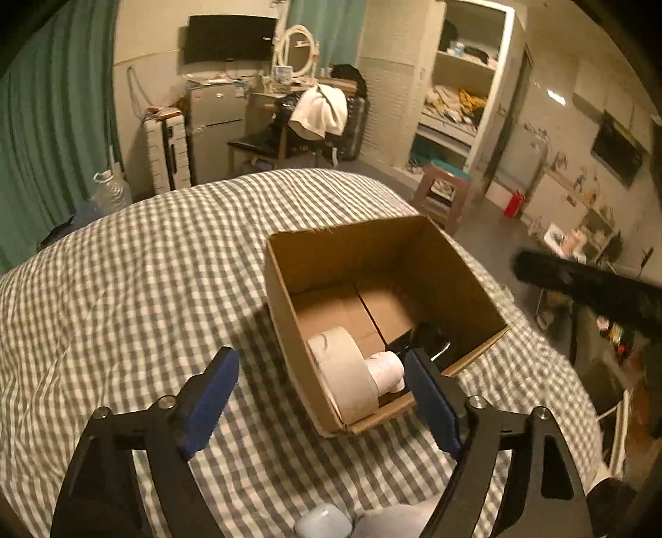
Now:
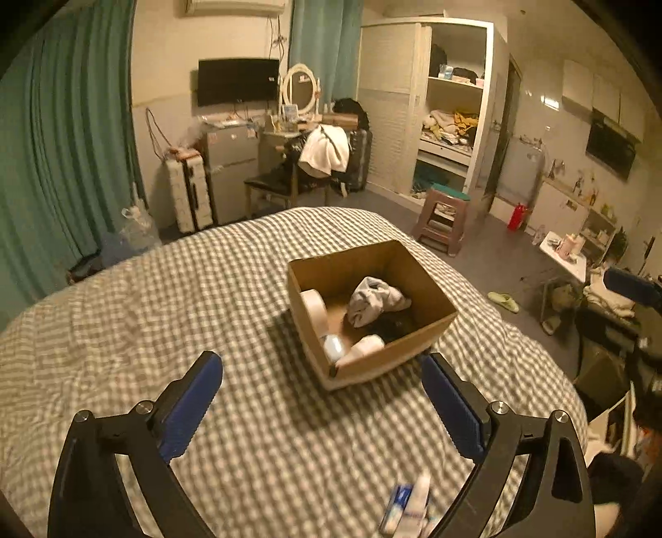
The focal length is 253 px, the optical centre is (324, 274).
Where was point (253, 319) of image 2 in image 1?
[214, 321]
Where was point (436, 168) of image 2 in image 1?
[435, 144]
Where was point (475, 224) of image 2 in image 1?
[471, 206]
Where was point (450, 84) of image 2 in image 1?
[459, 61]
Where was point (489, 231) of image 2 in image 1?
[485, 215]
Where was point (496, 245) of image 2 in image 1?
[491, 230]
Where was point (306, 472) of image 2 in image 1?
out of view
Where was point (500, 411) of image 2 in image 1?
on the gripper
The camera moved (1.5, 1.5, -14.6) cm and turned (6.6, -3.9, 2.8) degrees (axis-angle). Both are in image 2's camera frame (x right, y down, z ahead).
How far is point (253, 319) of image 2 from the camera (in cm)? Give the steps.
Match in image 1: (214, 321)
Lens distortion: too large to triangulate
Estimated depth ≈ 42.2 cm
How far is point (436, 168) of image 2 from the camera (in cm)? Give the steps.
Match in image 1: (435, 144)
Lens distortion: too large to triangulate
Estimated depth ≈ 219.3 cm
